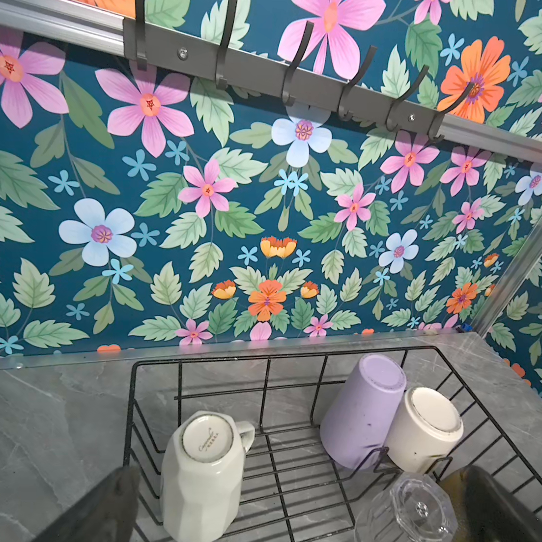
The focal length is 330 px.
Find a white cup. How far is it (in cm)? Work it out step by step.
Location: (209, 445)
Opposite edges: (162, 469), (241, 487)
Span in the image = √((241 - 162)² + (487 - 469)²) = 81 px
Physical span ≈ 7.3 cm
Depth = focal length × physical span / span in the image = 330 × 7.3 / 81 = 29.7 cm
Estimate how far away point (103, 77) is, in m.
0.347
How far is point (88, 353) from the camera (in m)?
0.516
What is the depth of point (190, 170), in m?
0.431
